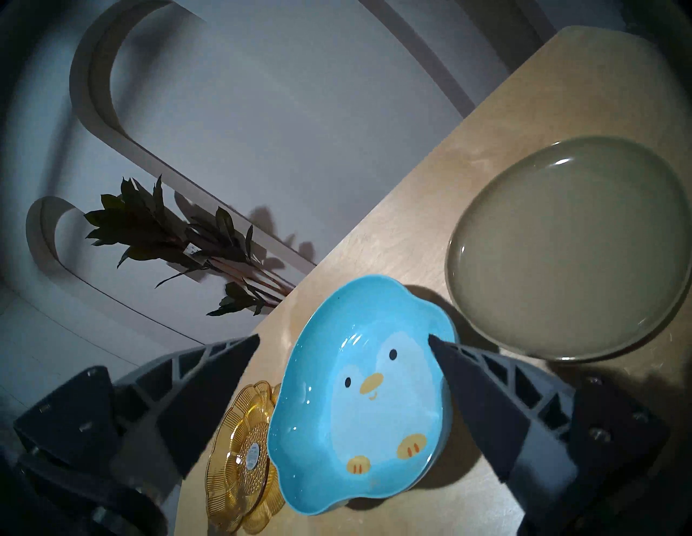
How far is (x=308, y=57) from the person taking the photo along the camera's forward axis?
3.515 ft

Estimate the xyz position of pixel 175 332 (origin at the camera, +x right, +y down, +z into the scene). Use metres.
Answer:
(-1.443, 0.555, 2.146)

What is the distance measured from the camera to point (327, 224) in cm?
175.4

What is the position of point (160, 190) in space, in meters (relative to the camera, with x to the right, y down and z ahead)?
(-0.881, -0.381, 1.178)

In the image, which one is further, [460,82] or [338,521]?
[460,82]

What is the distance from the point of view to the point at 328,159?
1.520 metres

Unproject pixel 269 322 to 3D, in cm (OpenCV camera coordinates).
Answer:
(-16.7, 12.5, 59.8)

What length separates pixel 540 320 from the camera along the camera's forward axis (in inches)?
6.76

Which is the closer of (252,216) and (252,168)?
(252,168)

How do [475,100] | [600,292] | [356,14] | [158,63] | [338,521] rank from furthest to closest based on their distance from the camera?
[475,100], [158,63], [356,14], [338,521], [600,292]

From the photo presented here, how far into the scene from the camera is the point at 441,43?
1.214m

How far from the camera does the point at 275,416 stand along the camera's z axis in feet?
0.949

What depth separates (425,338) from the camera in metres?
0.246

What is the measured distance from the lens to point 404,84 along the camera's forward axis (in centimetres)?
116.9

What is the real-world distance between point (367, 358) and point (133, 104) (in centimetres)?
182.4

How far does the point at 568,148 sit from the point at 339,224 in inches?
62.59

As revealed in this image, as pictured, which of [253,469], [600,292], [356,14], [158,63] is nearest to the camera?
[600,292]

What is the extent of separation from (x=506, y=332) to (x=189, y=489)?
705mm

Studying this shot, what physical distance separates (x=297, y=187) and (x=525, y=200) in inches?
58.95

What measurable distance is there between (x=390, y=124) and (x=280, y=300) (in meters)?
1.201

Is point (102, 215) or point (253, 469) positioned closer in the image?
point (253, 469)

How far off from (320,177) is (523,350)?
156.4cm

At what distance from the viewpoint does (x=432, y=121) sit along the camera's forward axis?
127.6 cm
